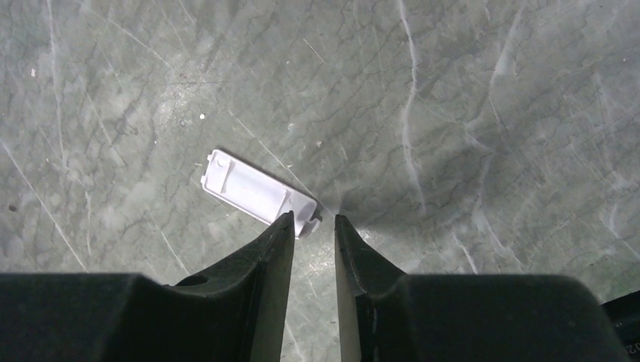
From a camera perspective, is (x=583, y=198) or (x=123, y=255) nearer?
(x=583, y=198)

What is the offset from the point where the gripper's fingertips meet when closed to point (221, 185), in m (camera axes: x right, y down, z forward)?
(-0.046, -0.016, 0.011)

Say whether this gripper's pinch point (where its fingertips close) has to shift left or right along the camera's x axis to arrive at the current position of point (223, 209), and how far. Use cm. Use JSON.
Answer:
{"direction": "left", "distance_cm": 4.7}

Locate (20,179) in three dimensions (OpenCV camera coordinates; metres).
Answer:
(-0.185, 0.000, 0.196)

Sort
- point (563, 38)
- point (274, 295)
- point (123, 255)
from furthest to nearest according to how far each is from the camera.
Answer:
point (123, 255) → point (563, 38) → point (274, 295)

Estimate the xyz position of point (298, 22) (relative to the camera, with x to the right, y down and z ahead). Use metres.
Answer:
(-0.011, -0.061, 0.127)

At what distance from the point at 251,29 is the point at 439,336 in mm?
133

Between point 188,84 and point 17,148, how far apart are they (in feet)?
0.410

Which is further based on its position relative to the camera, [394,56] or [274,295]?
[394,56]

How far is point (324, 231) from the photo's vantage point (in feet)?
0.519

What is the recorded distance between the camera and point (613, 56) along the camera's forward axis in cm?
10.8

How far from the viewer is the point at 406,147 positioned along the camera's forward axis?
135mm

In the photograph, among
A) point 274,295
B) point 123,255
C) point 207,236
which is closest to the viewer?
point 274,295

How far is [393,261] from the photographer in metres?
0.155

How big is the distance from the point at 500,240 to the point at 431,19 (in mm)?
94

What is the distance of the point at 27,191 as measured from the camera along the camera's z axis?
0.650ft

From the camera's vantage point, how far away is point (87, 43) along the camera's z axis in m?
0.152

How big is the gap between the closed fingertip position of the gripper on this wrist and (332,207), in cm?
1.1

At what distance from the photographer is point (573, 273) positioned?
0.137 meters

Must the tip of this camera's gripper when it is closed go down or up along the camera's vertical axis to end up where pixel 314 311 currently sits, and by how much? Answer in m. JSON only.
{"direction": "down", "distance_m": 0.053}

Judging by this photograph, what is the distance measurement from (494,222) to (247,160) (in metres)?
0.112

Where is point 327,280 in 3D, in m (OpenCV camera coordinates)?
(0.001, 0.052, 0.168)

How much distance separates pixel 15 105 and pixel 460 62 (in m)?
0.224

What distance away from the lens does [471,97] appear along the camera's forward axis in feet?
0.401

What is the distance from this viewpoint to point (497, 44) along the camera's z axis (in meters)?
0.114

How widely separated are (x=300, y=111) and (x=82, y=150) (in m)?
0.128

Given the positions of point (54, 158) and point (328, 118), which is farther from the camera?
point (54, 158)
